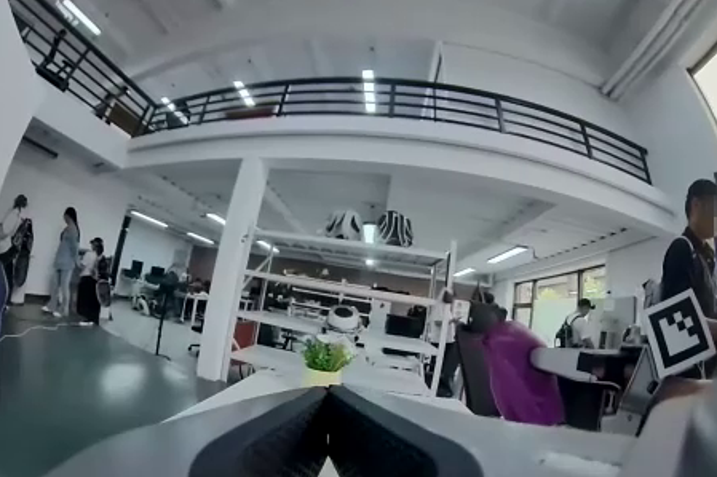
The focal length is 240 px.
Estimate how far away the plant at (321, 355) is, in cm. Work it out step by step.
Actual size ≈ 13.8 cm
Opposite edges: (303, 352), (348, 360)
Size in pixels = √((348 - 303)² + (360 - 352)²) = 46 px
Depth = focal length · actual size / size in pixels = 240 · 13.8 / 46 = 72.0 cm
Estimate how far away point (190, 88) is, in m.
5.62
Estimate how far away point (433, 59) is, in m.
3.39
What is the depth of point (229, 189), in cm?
399.6
